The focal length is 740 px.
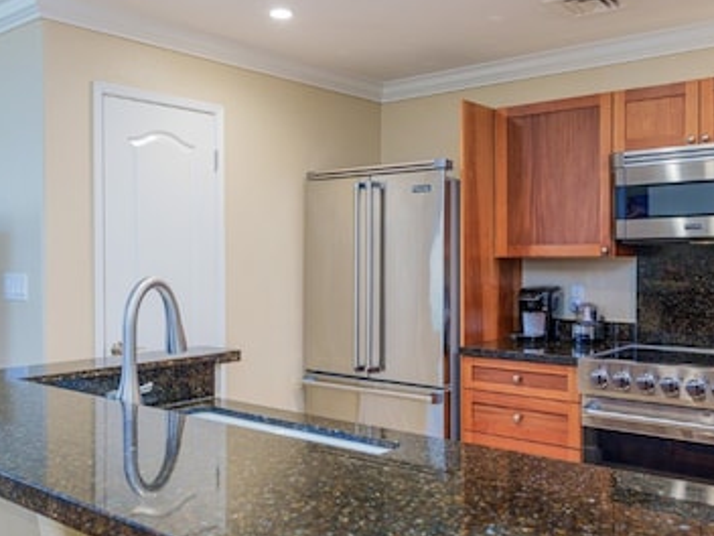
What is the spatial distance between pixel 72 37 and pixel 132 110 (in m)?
0.40

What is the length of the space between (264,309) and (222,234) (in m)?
0.51

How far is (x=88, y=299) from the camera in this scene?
329 centimetres

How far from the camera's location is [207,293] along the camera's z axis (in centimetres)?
381

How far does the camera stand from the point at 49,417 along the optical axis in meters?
1.42

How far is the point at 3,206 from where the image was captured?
3346 mm

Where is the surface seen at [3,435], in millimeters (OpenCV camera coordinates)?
(-602, 285, 1276)

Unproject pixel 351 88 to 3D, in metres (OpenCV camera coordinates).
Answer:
(-0.03, -1.09, 4.54)

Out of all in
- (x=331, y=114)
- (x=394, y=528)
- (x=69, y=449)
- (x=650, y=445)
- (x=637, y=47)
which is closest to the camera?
(x=394, y=528)

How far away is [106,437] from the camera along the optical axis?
49.5 inches

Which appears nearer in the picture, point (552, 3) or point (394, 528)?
point (394, 528)

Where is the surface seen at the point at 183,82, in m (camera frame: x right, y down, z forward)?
(-0.85, -0.91, 3.66)

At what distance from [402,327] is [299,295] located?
0.75m

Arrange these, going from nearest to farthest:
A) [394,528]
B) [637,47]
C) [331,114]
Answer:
1. [394,528]
2. [637,47]
3. [331,114]

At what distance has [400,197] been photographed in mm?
3847

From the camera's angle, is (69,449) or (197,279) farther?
(197,279)

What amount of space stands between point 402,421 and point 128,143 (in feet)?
6.28

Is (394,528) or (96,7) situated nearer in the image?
(394,528)

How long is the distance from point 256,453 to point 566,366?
7.63ft

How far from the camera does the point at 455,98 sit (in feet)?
14.5

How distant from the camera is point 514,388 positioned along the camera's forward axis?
3436 mm

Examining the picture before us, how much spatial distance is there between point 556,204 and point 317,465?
2886mm

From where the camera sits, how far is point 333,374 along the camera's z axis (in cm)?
416
